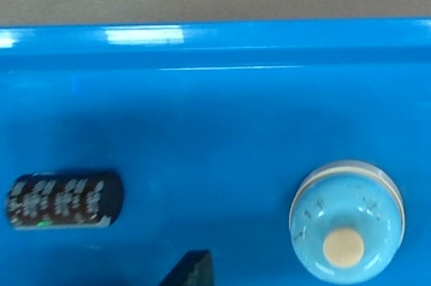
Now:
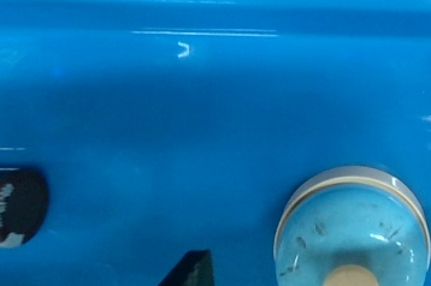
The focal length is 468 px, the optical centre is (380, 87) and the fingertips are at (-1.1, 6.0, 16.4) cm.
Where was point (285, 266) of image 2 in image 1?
[297, 231]
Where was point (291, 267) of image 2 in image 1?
[302, 232]
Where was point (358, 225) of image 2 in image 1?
[347, 200]
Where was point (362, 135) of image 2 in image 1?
[350, 136]
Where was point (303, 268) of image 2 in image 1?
[310, 233]
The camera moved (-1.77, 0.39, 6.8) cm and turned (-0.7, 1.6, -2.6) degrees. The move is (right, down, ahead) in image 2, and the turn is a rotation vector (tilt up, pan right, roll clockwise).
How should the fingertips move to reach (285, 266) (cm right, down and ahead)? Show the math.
Match in image 1: (297, 231)
Lens distortion: small
Without the rotation = (297, 231) rotated by (0.7, -1.6, 2.6) degrees = (277, 221)
Disparity in y = 221 − 266 = -45 px
Pixels from centre = 221 − 87 = 134 px
Depth = (focal length × move down − pixels from centre × move ahead) / disparity = (468 × 0.39 − 134 × 6.8) / (-45) = (182.52 − 911.2) / (-45) = -728.68 / (-45) = 16.2 cm
Right of the camera = (x − centre x) × depth / focal length = (285 − 380) × 16.2 / 468 = -3.3 cm
Down from the camera = (y − centre y) × depth / focal length = (266 − 87) × 16.2 / 468 = 6.2 cm
From the fingertips = (right, down, depth) − fingertips = (-3.3, 6.2, 16.2) − (-1.1, 6.0, 16.4) = (-2.2, 0.2, -0.2) cm
Between the fingers? maybe
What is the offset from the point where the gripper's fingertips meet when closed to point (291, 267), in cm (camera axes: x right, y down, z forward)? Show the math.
Match in image 1: (302, 232)
Lens distortion: small
Without the rotation = (302, 232) rotated by (0.7, -1.6, 2.6) degrees = (282, 223)
Disparity in y = 223 − 267 = -44 px
Pixels from centre = 223 − 87 = 136 px
Depth = (focal length × move down − pixels from centre × move ahead) / disparity = (468 × 0.39 − 136 × 6.8) / (-44) = (182.52 − 924.8) / (-44) = -742.28 / (-44) = 16.9 cm
Right of the camera = (x − centre x) × depth / focal length = (291 − 380) × 16.9 / 468 = -3.2 cm
Down from the camera = (y − centre y) × depth / focal length = (267 − 87) × 16.9 / 468 = 6.5 cm
From the fingertips = (right, down, depth) − fingertips = (-3.2, 6.5, 16.9) − (-1.1, 6.0, 16.4) = (-2.1, 0.5, 0.5) cm
Between the fingers? maybe
